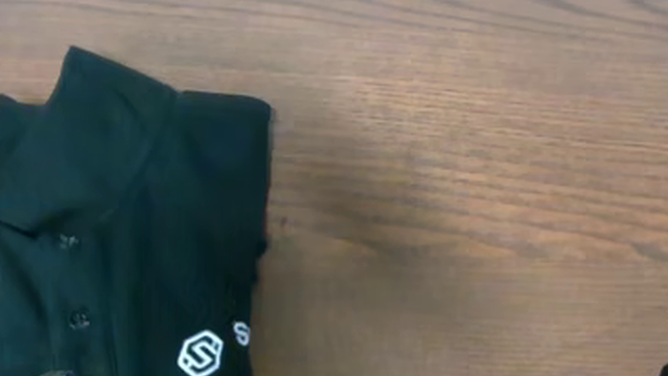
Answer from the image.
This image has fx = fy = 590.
* **the small white logo at (201, 355) camera range:** 297 mm
* **camera-to-point (402, 59) distance:** 449 mm
* **less depth (point (249, 207) vs point (475, 2)):** point (249, 207)
